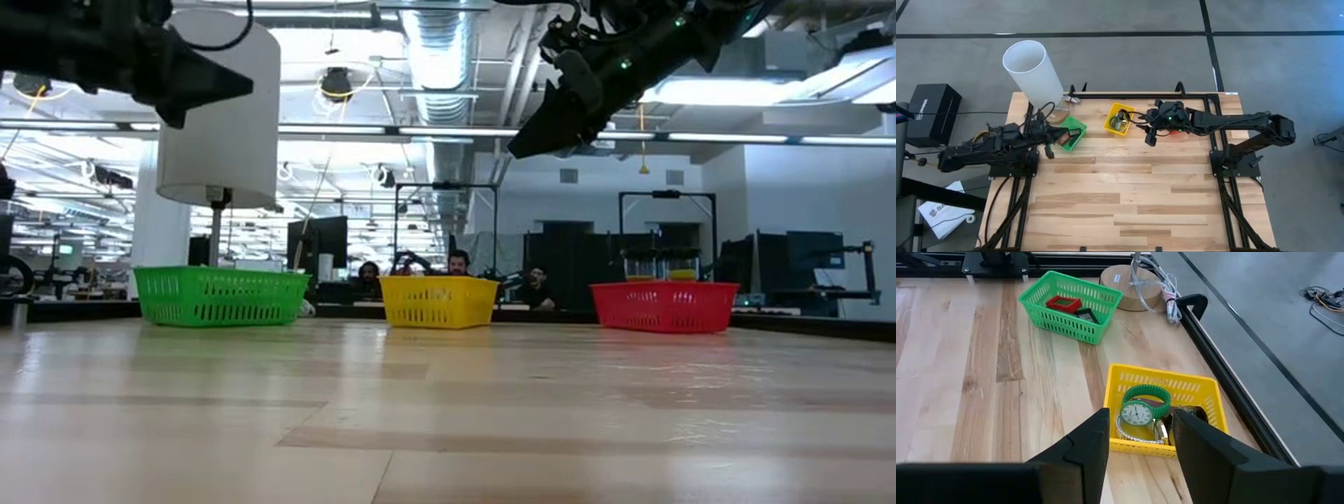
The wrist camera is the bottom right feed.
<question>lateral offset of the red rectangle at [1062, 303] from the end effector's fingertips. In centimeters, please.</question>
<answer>left by 11.9 centimeters</answer>
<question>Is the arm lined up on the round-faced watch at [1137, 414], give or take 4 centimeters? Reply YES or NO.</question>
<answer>NO</answer>
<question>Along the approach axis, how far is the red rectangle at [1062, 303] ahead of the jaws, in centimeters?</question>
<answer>35.2 centimeters</answer>
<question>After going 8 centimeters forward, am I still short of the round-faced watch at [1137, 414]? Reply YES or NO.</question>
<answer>YES</answer>
